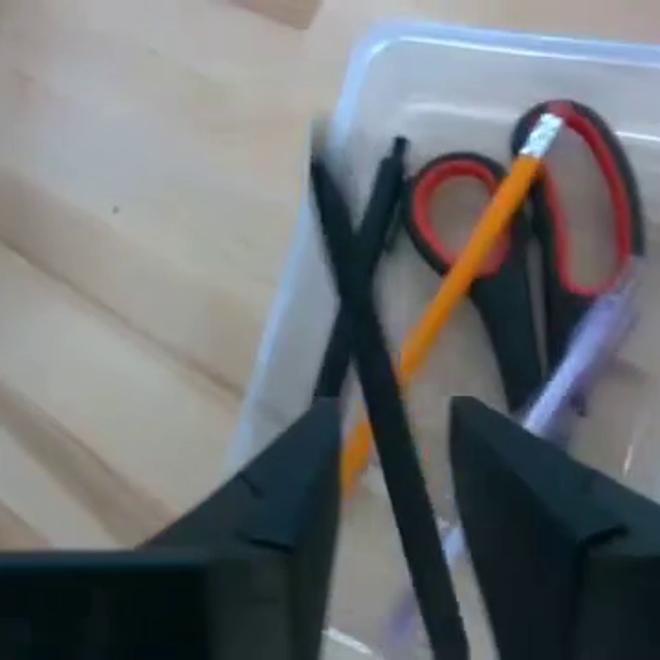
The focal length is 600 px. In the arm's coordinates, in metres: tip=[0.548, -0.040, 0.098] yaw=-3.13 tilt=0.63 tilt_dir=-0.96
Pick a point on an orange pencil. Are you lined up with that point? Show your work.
Orange pencil: pixel (510, 195)
Spot straight below the gripper: (500, 426)
Offset right in the image ~ 0.009 m
Offset up in the image ~ 0.076 m
Image right, in the arm's axes = (cos(yaw), sin(yaw)) = (cos(-3.13), sin(-3.13)) = (-1.000, -0.012)
Image up, in the arm's axes = (-sin(yaw), cos(yaw)) = (0.012, -1.000)
Move = offset right * image right + offset up * image up = 0.009 * (-1.000, -0.012) + 0.076 * (0.012, -1.000) = (-0.008, -0.076) m
Goal = tip + move = (0.548, -0.040) + (-0.008, -0.076) = (0.540, -0.116) m
Length of the move = sqrt((-0.008)**2 + (-0.076)**2) = 0.076 m
Lined up (within 0.02 m)? 0.076 >= 0.02, so no
